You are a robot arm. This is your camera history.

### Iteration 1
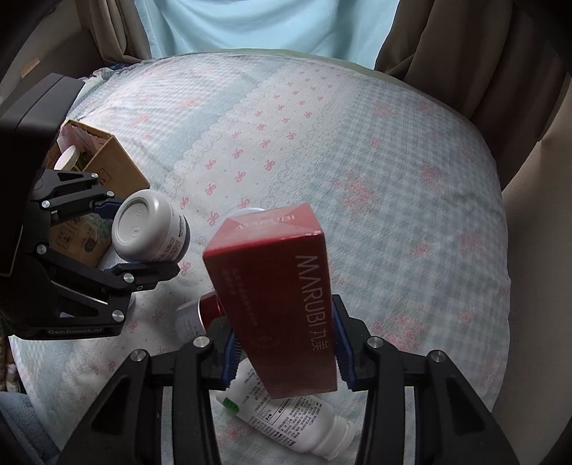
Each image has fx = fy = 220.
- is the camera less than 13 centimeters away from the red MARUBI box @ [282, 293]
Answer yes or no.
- Yes.

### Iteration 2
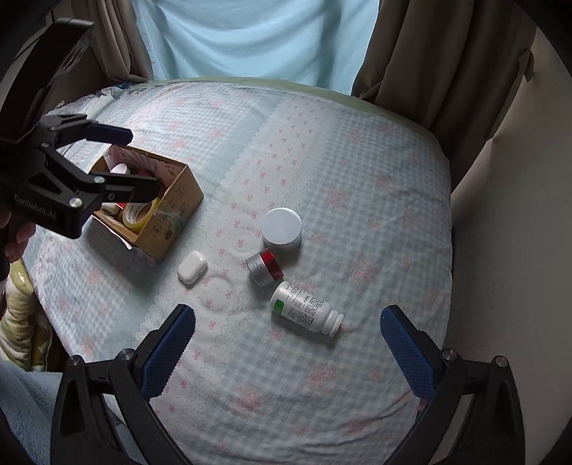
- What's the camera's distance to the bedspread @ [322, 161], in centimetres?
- 44.1 centimeters.
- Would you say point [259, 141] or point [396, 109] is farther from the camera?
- Point [396, 109].
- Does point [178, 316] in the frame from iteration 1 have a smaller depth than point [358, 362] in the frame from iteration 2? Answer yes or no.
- Yes.
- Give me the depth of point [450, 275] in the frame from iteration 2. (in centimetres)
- 33.5 centimeters.
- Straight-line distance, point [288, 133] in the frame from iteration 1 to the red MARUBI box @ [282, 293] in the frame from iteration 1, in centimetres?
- 24.9 centimeters.
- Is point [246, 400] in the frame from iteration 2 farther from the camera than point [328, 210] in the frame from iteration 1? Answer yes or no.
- Yes.
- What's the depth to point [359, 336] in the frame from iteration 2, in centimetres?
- 30.1 centimeters.
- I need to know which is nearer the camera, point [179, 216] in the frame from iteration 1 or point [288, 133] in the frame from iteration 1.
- Point [179, 216] in the frame from iteration 1.
